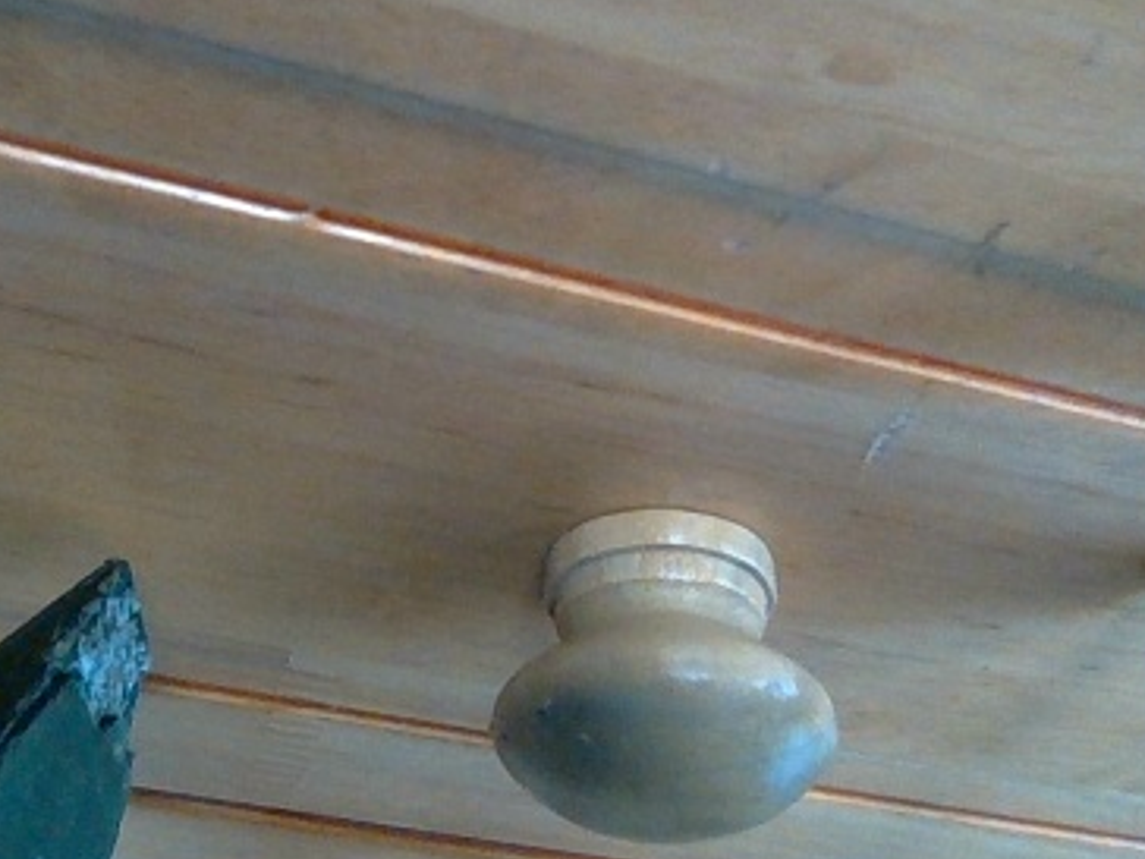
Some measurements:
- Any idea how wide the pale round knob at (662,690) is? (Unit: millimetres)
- 22 mm
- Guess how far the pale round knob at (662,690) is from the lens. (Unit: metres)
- 0.085 m
